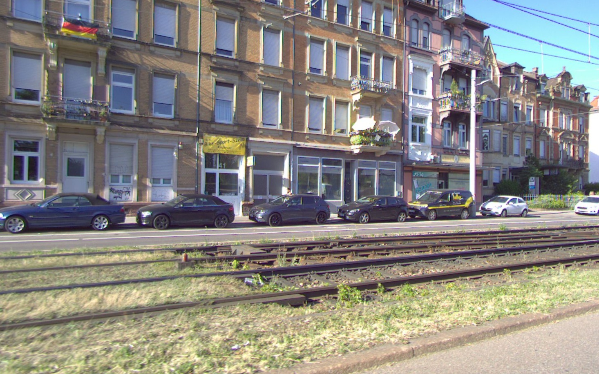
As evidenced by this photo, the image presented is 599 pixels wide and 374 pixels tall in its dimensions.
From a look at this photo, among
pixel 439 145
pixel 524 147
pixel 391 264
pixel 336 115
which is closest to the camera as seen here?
pixel 391 264

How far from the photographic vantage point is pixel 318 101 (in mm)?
26232

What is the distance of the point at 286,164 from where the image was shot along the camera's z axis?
2466cm

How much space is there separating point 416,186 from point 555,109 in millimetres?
32004

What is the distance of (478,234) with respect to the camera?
42.2 feet

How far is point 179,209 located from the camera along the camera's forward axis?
674 inches

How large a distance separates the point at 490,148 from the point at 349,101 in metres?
21.8

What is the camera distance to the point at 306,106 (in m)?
25.5

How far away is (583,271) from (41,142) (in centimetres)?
2065

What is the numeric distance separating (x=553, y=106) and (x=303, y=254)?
5292 centimetres

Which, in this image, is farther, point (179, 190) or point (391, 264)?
point (179, 190)

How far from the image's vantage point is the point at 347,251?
9.25 meters

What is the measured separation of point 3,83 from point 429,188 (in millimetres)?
27097

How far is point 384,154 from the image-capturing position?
28671mm

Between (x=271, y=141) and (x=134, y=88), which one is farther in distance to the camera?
(x=271, y=141)

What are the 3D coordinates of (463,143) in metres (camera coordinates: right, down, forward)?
(13.53, -3.43, 33.20)

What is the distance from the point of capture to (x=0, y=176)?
58.2 feet

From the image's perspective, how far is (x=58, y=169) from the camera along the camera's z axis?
19.0 meters

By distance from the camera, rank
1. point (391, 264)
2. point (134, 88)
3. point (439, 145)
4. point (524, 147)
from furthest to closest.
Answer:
point (524, 147)
point (439, 145)
point (134, 88)
point (391, 264)

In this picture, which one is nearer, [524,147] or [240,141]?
[240,141]

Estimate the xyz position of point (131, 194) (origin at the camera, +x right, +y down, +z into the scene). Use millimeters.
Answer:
(-8520, 367, 20386)

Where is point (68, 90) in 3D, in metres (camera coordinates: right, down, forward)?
(-11.02, -4.41, 19.15)

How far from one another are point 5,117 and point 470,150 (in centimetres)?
2688
